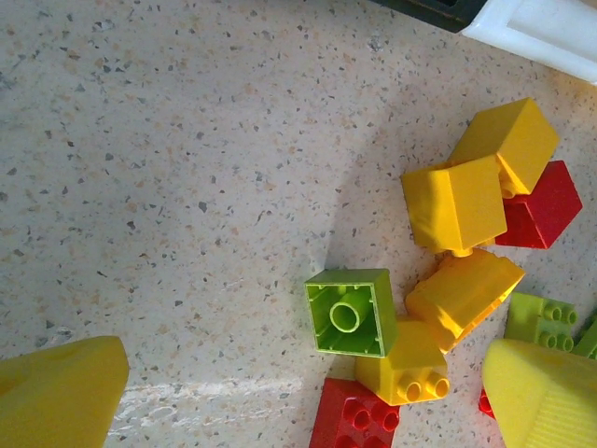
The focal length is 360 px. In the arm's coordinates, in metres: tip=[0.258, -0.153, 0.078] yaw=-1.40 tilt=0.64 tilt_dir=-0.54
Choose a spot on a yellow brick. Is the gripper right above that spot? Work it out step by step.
Yellow brick: pixel (513, 131)
Spot straight below the gripper: (234, 303)
Gap right in the image ≈ 0.128 m
Gap up in the image ≈ 0.079 m
Image right, in the arm's axes = (cos(yaw), sin(yaw)) = (cos(-1.40), sin(-1.40)) = (0.170, -0.985)
Image up, in the arm's axes = (-sin(yaw), cos(yaw)) = (0.985, 0.170)
Move = gap right × image right + gap up × image up = 0.128 × (0.170, -0.985) + 0.079 × (0.985, 0.170) = (0.100, -0.113) m
Goal = tip + move = (0.258, -0.153) + (0.100, -0.113) = (0.358, -0.266) m
Distance to move = √(0.100² + (-0.113)²) = 0.151 m
Lined up (within 0.02 m)? 0.151 ≥ 0.02, so no
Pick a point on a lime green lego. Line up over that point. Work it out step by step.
Lime green lego: pixel (588, 338)
Spot straight below the gripper: (234, 303)
Gap right in the image ≈ 0.242 m
Gap up in the image ≈ -0.044 m
Image right, in the arm's axes = (cos(yaw), sin(yaw)) = (cos(-1.40), sin(-1.40)) = (0.170, -0.985)
Image up, in the arm's axes = (-sin(yaw), cos(yaw)) = (0.985, 0.170)
Move = gap right × image right + gap up × image up = 0.242 × (0.170, -0.985) + (-0.044) × (0.985, 0.170) = (-0.002, -0.246) m
Goal = tip + move = (0.258, -0.153) + (-0.002, -0.246) = (0.256, -0.399) m
Distance to move = √((-0.002)² + (-0.246)²) = 0.246 m
Lined up before moving (within 0.02 m)? 0.246 ≥ 0.02, so no
